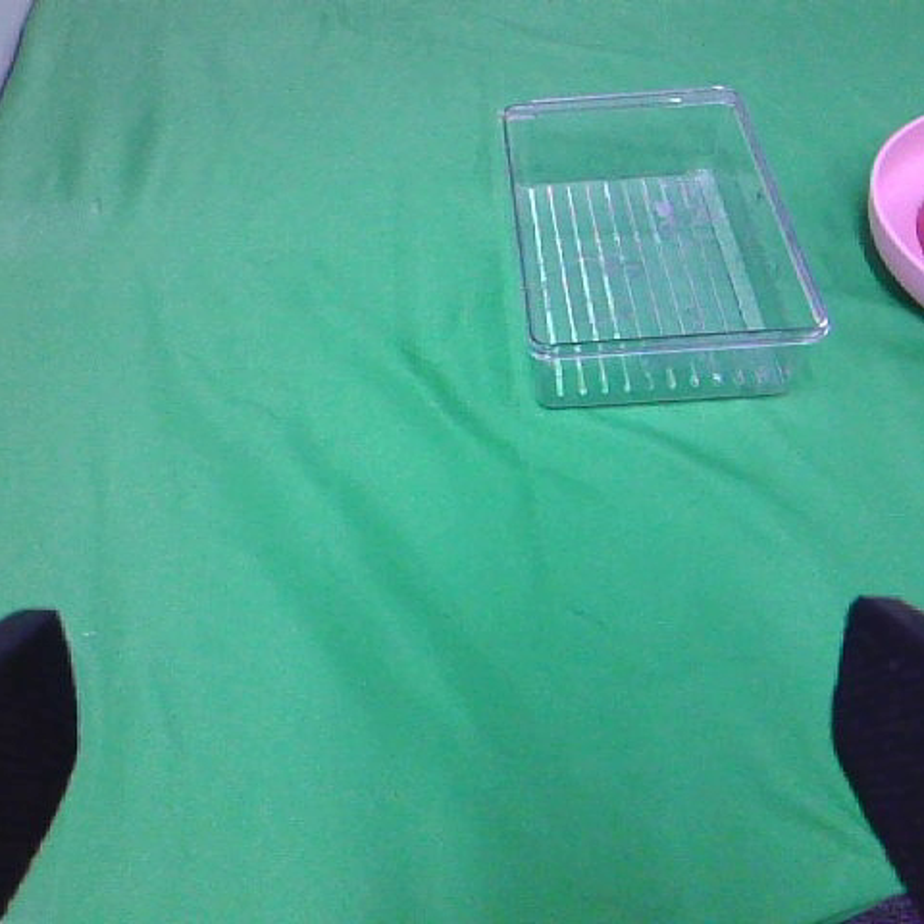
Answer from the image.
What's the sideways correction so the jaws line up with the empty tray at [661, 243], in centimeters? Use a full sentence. The left/right gap between the gripper fingers and the empty tray at [661, 243] measures 12.1 centimeters to the right.
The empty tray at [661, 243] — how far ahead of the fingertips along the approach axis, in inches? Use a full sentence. The approach depth from the fingertips to the empty tray at [661, 243] is about 16.7 inches.
